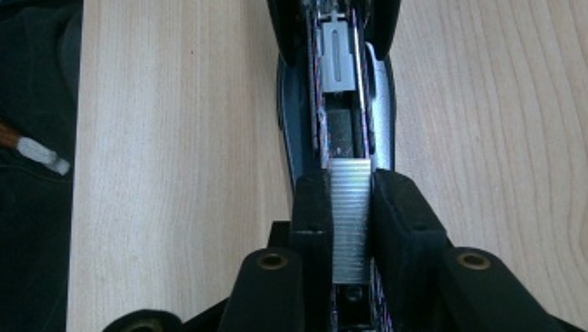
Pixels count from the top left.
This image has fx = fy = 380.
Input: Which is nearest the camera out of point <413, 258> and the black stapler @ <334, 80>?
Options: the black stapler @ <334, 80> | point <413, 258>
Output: point <413, 258>
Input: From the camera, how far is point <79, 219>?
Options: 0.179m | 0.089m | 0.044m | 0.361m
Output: 0.179m
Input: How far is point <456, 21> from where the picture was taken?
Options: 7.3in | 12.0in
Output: 7.3in
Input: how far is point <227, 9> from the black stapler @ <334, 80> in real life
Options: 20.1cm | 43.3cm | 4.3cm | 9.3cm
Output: 9.3cm
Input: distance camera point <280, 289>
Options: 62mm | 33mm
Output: 62mm
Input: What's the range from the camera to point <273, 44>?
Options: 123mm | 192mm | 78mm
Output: 192mm
